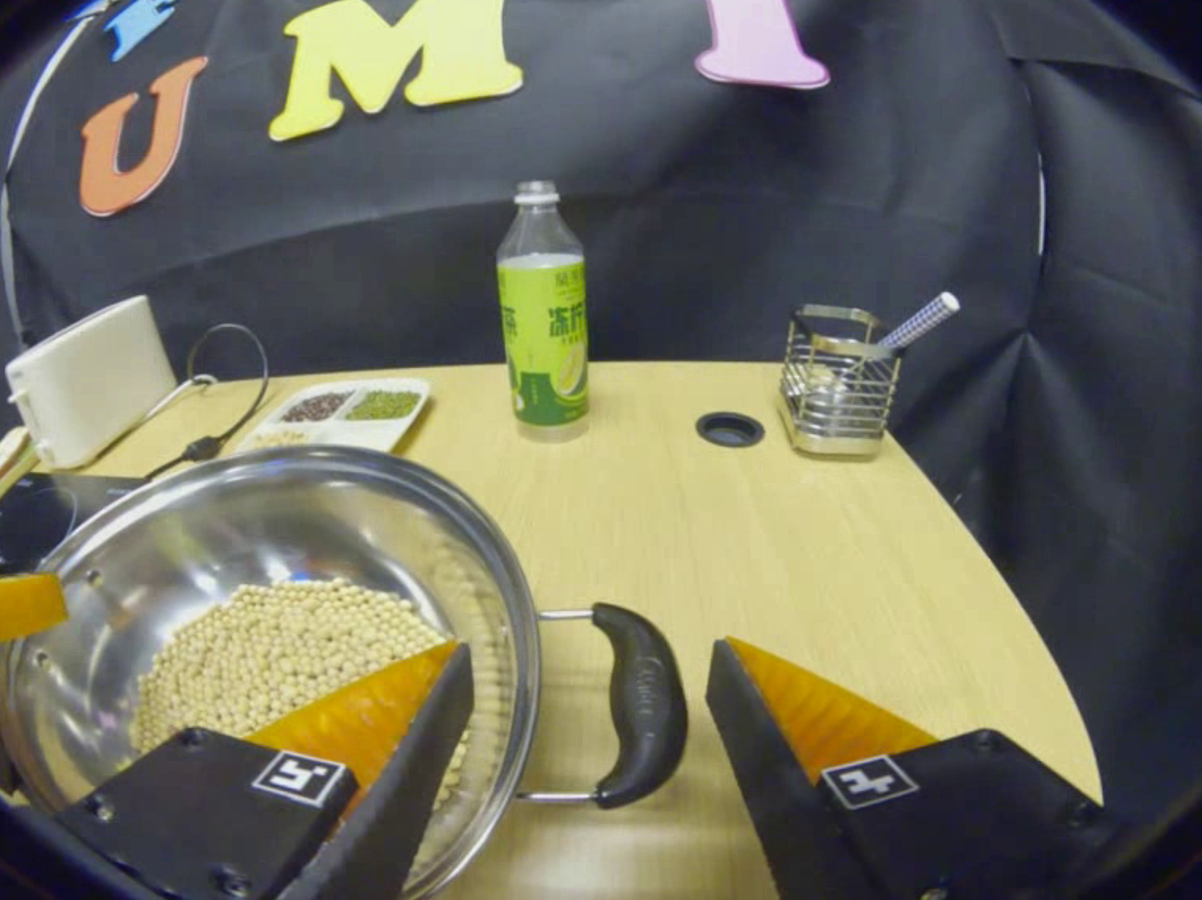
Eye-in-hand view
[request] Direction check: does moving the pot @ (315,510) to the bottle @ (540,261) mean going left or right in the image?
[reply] Right
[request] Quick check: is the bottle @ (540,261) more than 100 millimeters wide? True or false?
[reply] False
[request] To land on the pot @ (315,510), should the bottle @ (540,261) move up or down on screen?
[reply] Down
